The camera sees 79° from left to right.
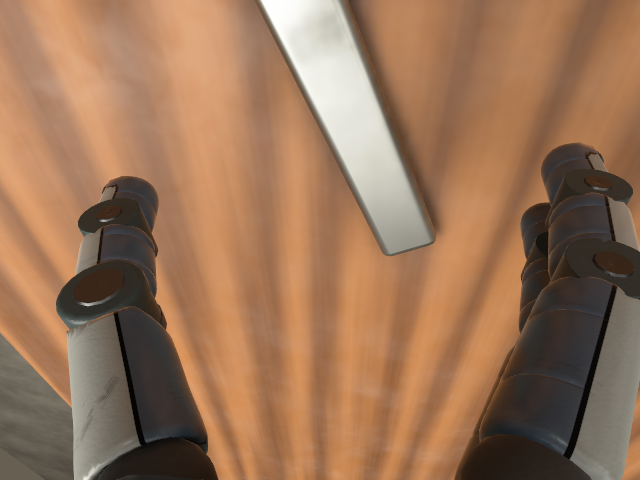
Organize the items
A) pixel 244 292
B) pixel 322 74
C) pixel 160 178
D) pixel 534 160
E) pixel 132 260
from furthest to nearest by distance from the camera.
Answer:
1. pixel 244 292
2. pixel 160 178
3. pixel 534 160
4. pixel 322 74
5. pixel 132 260

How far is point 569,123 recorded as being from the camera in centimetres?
19.0

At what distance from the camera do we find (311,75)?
0.172 meters

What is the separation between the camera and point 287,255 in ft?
0.859

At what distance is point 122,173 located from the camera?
228 millimetres

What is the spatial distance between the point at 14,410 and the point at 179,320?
2.841 meters

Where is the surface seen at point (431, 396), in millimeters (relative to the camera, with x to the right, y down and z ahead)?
(107, 150, 371)

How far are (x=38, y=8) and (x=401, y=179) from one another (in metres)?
0.186

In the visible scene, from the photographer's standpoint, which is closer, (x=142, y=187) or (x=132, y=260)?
(x=132, y=260)

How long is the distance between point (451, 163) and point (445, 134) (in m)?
0.018

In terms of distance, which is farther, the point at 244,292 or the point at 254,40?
the point at 244,292

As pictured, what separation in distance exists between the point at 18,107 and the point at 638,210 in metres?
0.345

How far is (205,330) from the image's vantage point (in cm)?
32.5

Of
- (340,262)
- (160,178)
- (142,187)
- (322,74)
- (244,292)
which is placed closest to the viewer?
(142,187)

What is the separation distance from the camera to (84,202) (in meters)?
0.244

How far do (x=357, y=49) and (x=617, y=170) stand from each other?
0.154 metres

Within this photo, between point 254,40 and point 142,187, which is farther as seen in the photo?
point 254,40

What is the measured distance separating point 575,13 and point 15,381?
9.035 ft

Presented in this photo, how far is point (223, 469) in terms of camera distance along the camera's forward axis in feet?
1.773

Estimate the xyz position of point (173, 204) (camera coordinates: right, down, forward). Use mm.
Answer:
(-91, -22, 240)

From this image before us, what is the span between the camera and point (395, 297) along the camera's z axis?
0.282 m

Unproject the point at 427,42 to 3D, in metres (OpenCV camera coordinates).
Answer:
(0.047, -0.087, 0.171)

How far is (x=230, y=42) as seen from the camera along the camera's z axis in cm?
17.7
